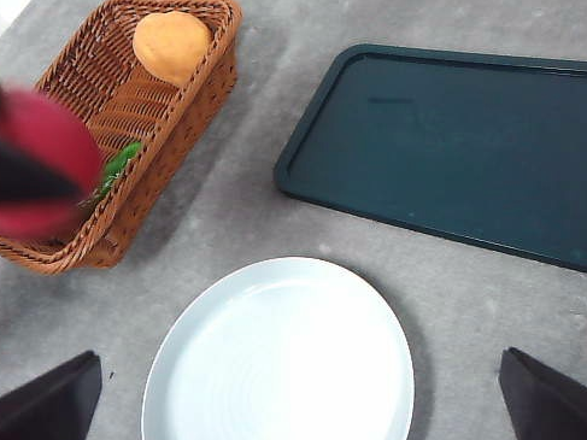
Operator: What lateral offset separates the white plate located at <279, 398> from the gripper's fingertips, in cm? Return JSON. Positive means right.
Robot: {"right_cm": -1.4}
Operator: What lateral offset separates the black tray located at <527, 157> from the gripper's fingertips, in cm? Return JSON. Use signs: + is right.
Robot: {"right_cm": 15.8}
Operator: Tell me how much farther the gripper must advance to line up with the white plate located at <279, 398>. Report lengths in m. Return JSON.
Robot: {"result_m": 0.188}
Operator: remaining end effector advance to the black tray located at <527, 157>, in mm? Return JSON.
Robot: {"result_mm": 269}
